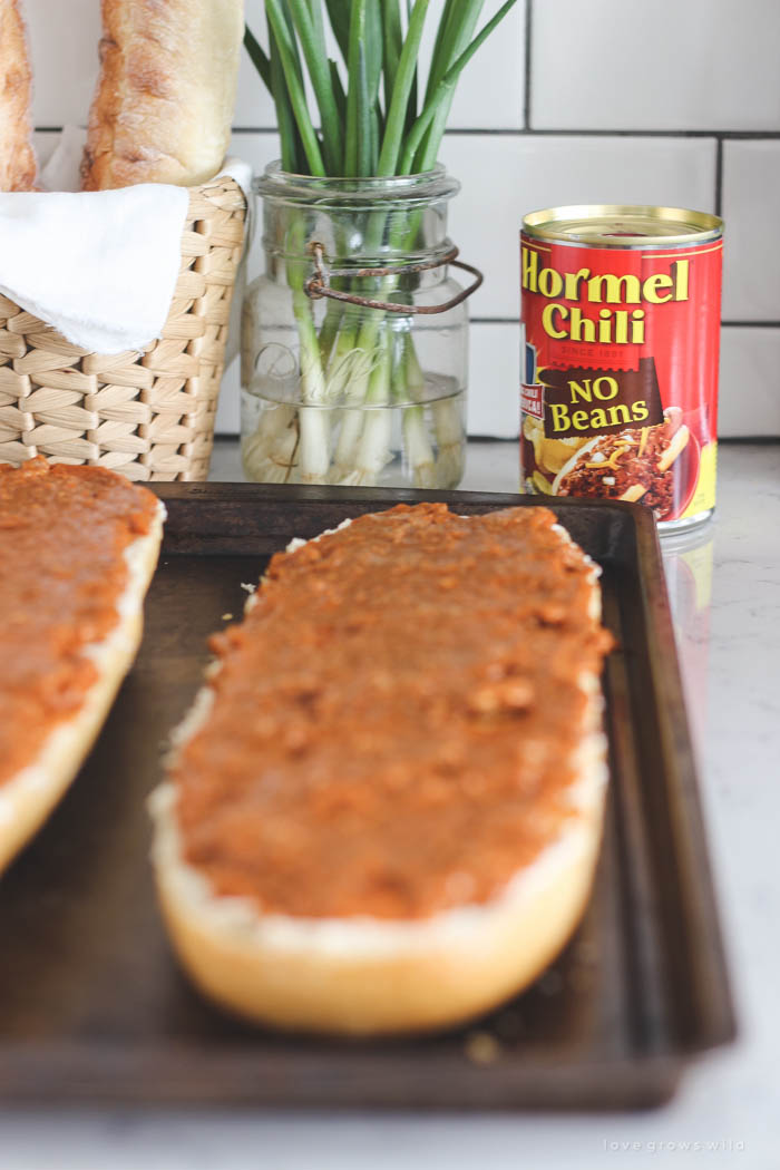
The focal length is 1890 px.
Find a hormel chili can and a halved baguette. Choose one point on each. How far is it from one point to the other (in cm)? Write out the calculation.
Hormel chili can: at (621, 356), depth: about 69.4 cm
Halved baguette: at (374, 946), depth: about 46.8 cm
Difference across the image: about 19.5 cm
Depth difference = 69.4 - 46.8 = 22.6 cm
Straight-line distance = sqrt(difference across the image^2 + depth difference^2) = sqrt(19.5^2 + 22.6^2) = 29.8 cm
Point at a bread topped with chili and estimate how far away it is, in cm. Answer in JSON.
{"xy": [389, 774], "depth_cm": 50.1}
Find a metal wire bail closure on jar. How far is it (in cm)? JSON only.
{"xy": [325, 286], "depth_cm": 72.1}
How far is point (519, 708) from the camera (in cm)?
53.7
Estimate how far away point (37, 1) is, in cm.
80.8
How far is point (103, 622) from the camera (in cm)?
58.0
